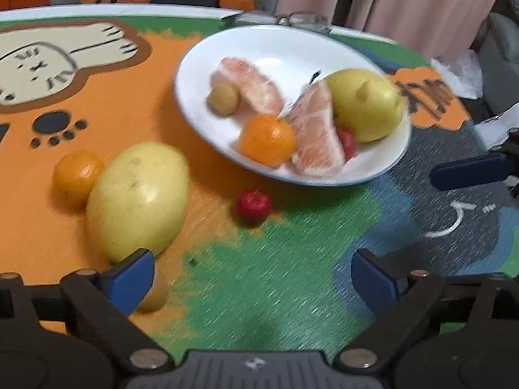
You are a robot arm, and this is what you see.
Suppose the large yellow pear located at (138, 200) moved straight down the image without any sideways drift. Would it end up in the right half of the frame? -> no
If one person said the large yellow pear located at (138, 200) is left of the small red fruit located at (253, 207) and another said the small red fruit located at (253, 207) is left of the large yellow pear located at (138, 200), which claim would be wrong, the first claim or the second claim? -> the second claim
